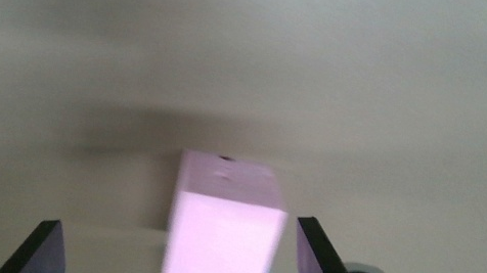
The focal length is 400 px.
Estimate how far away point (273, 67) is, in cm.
26.5
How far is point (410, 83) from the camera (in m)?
0.269
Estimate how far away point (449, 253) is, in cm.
30.2
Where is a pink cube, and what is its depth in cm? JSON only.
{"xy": [228, 216], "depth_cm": 22.4}
